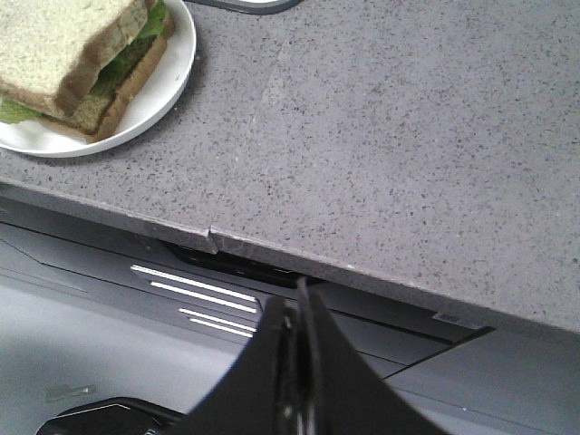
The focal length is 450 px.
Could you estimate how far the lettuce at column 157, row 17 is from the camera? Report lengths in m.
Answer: I'd say 0.327 m.
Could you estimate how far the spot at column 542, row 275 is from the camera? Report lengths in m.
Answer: I'd say 0.279 m.
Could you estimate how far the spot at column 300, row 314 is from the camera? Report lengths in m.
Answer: I'd say 0.100 m.
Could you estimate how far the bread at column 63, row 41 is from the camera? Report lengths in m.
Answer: I'd say 0.275 m.
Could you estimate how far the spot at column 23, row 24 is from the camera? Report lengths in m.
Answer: I'd say 0.288 m.
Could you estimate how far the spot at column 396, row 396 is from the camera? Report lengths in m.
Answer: I'd say 0.070 m.
